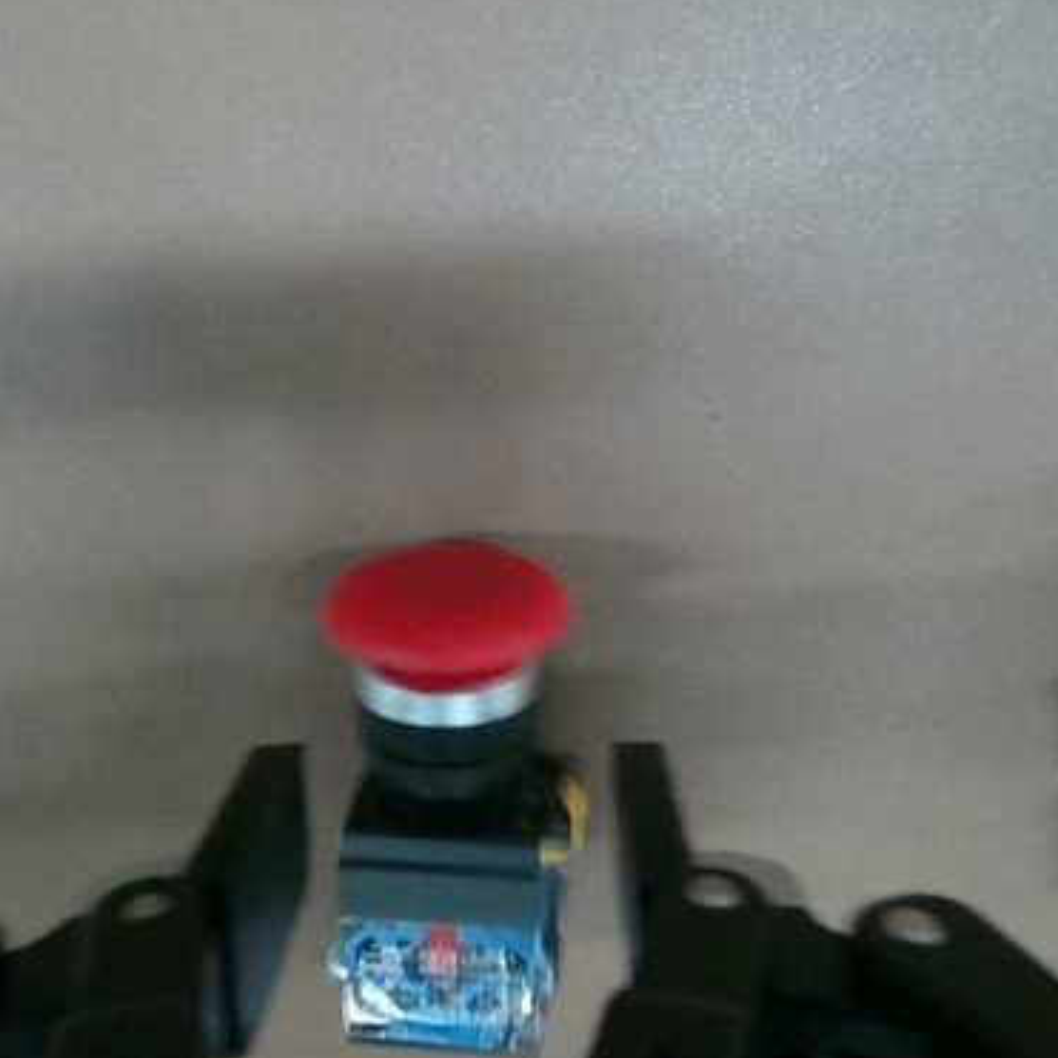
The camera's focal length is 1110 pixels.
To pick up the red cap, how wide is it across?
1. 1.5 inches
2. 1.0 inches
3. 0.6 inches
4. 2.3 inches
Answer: 1. 1.5 inches
